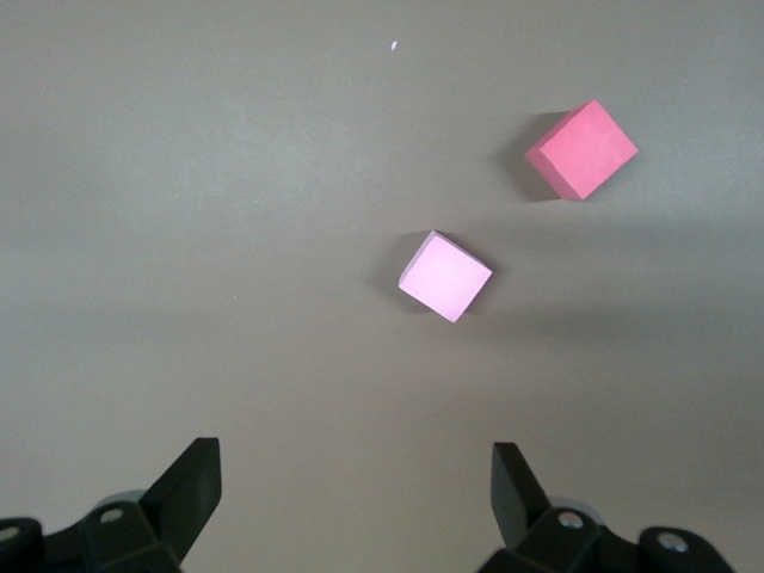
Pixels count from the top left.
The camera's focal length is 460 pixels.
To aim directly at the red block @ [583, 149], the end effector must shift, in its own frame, up.
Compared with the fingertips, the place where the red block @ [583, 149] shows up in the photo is higher.
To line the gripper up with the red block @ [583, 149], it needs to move 180 mm to the right.
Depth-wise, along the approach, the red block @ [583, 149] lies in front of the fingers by 248 mm.
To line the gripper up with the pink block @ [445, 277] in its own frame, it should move 65 mm to the right and 52 mm up.
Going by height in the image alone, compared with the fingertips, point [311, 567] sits lower.
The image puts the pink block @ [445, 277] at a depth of 429 mm.
